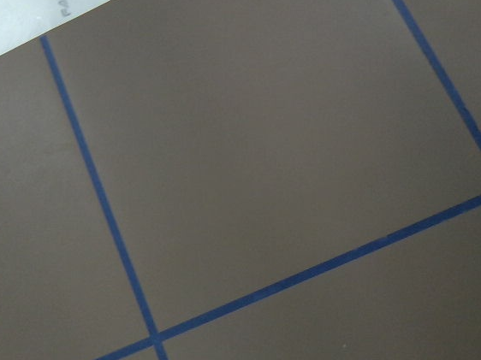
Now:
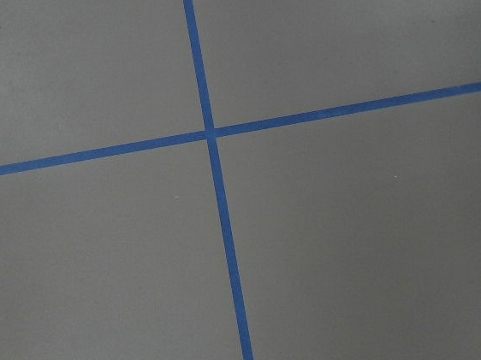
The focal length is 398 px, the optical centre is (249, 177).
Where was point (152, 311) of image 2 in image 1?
out of view
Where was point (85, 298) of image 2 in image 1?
out of view
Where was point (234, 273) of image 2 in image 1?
out of view
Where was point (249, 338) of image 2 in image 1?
out of view
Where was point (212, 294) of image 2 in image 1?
out of view
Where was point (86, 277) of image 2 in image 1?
out of view
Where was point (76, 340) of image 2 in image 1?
out of view
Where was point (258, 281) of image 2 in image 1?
out of view
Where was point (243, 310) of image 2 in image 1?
out of view
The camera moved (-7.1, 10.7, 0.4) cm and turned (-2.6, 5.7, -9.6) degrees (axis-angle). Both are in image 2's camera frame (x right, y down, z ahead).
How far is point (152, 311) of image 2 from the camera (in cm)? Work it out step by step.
Match in image 1: out of view, so can't triangulate
Estimated depth: about 40.3 cm
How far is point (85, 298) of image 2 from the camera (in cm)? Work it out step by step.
Match in image 1: out of view, so can't triangulate
Estimated depth: about 40.5 cm
